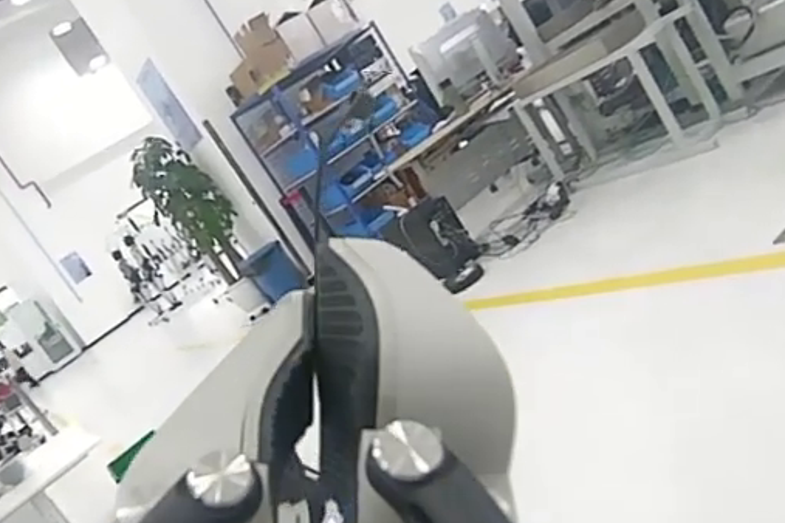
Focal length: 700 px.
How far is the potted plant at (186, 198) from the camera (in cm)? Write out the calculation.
True span ≈ 106.2 cm
Edge pixels: (137, 149), (234, 246)
Span in the image = sqrt((234 - 137)^2 + (246 - 149)^2) = 137 px
Distance from the camera = focal length * true span / span in the image = 700 * 106.2 / 137 = 542.6 cm
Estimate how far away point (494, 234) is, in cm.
405.9
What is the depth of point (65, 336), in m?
6.129
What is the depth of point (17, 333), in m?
6.018
